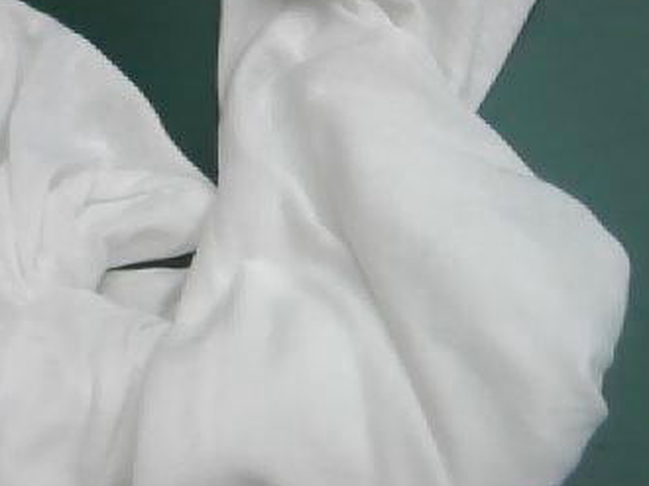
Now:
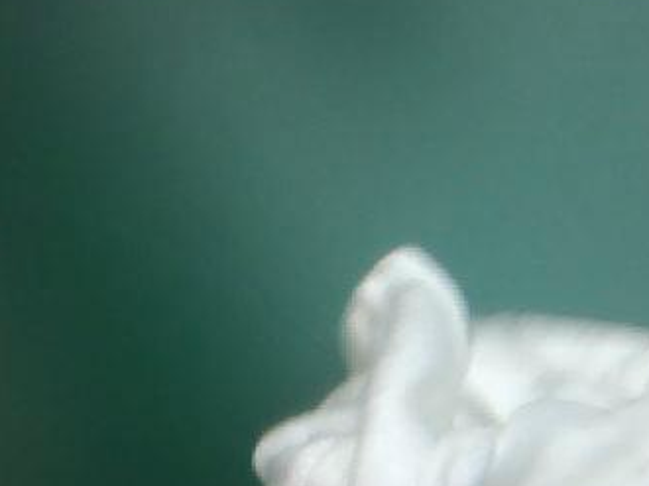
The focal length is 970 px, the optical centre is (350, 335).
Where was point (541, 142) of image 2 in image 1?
out of view
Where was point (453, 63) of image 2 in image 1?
out of view
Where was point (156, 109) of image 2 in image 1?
out of view
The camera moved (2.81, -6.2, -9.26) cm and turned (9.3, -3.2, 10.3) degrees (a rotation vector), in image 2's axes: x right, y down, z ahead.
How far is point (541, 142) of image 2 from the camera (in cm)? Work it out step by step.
In image 1: out of view, so can't triangulate
Depth ≈ 42.2 cm
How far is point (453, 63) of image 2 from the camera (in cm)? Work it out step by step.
In image 1: out of view, so can't triangulate
Depth ≈ 43.6 cm
